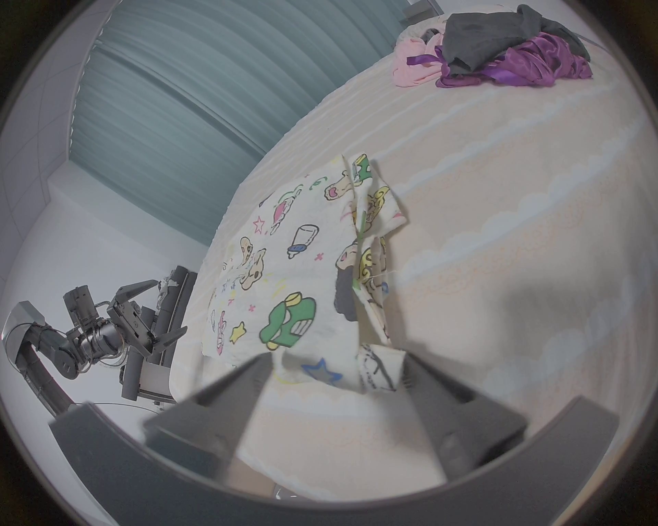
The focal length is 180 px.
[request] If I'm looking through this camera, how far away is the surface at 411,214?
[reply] 129 mm
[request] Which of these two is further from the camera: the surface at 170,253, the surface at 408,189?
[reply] the surface at 170,253
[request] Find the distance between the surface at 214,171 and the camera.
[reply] 1387 mm
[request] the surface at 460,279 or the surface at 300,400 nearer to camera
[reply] the surface at 460,279
